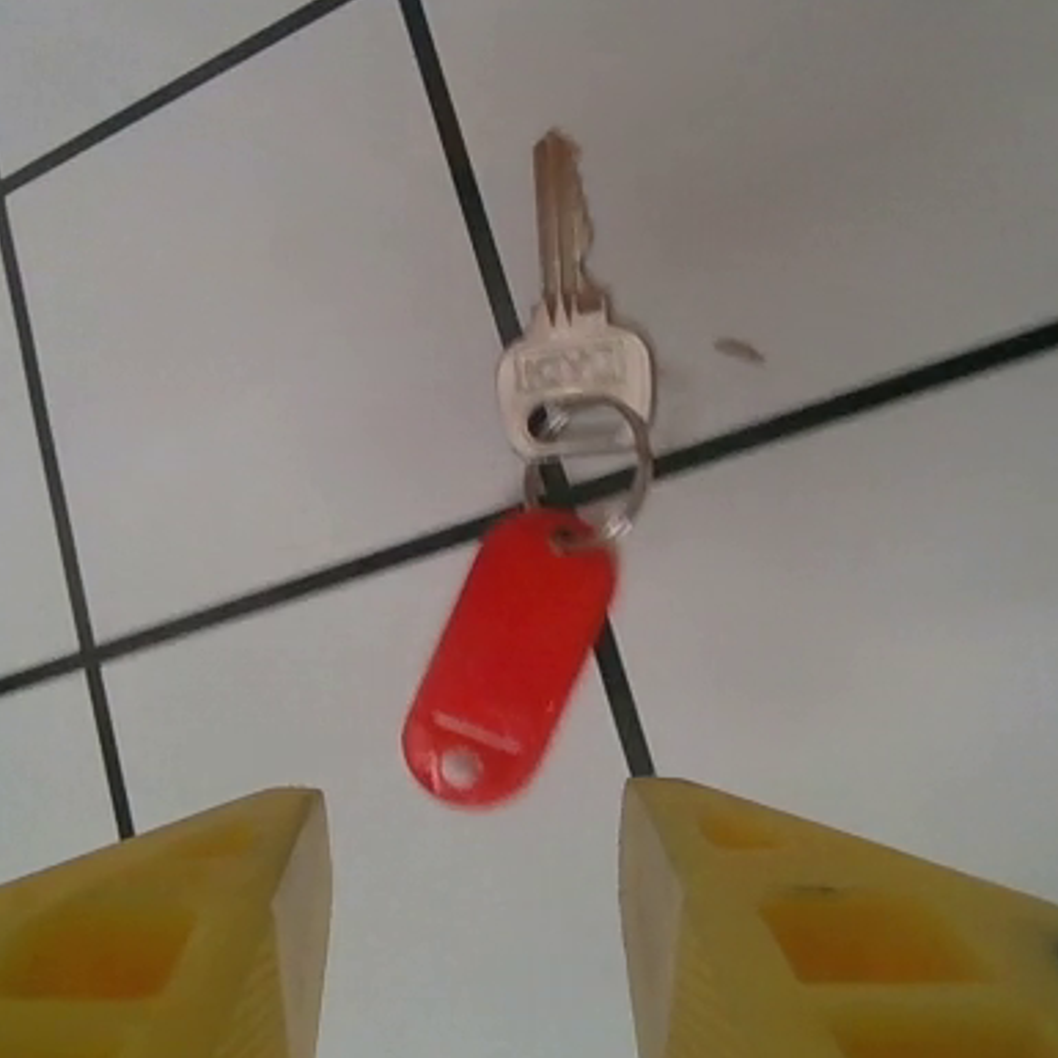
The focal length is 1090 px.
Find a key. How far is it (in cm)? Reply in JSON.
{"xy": [567, 306], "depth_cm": 17.3}
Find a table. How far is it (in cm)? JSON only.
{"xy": [946, 97], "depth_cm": 15.3}
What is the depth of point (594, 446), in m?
0.169
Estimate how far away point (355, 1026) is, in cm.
18.0
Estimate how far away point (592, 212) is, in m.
0.174
